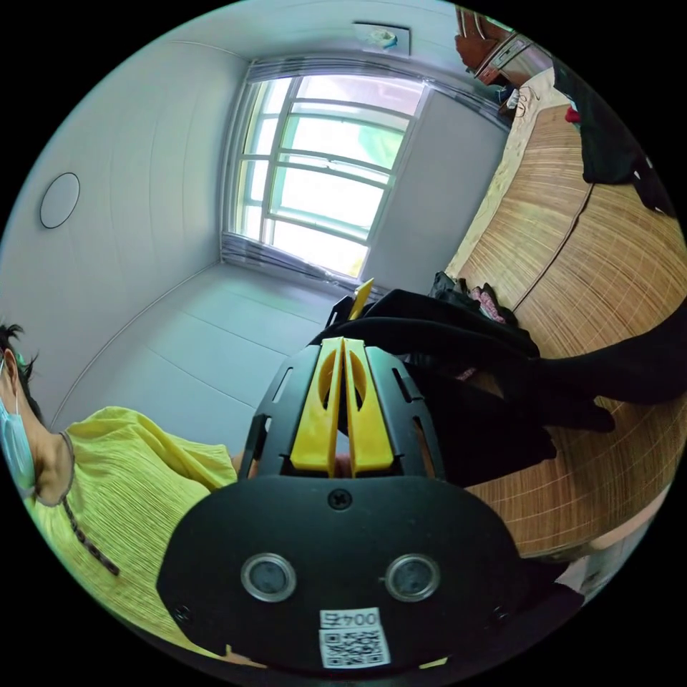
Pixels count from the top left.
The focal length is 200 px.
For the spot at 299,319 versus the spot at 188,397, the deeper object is the spot at 299,319.
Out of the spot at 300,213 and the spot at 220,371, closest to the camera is the spot at 220,371.
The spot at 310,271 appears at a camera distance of 7.8 feet.
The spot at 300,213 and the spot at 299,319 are 4.3 feet apart.
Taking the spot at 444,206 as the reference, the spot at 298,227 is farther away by 2.3 feet.
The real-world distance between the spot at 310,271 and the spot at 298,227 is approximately 1.9 feet.
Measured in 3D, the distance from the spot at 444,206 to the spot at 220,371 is 8.2 feet.
